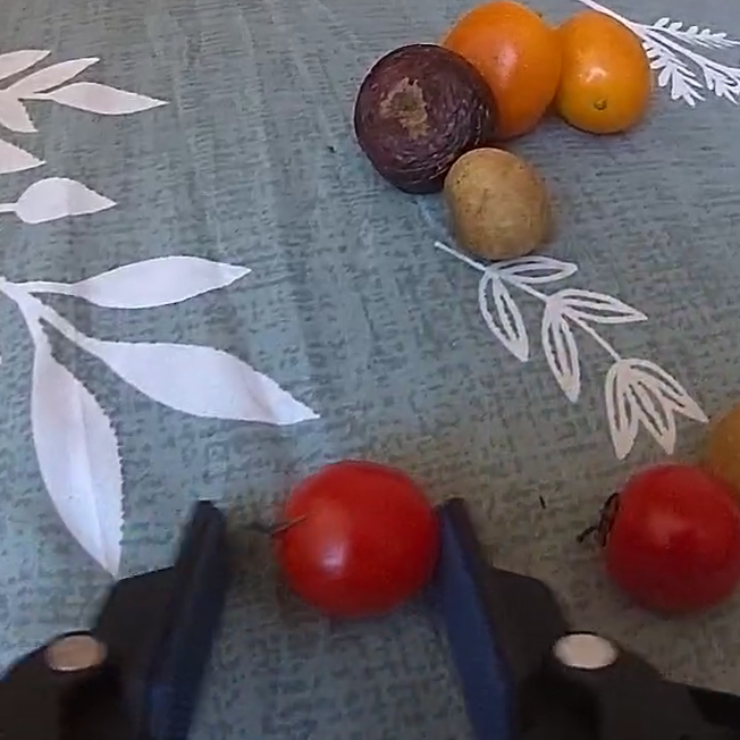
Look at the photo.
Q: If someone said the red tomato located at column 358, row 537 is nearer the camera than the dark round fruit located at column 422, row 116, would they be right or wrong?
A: right
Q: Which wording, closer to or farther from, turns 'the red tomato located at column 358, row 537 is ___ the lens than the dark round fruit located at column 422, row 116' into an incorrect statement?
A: farther from
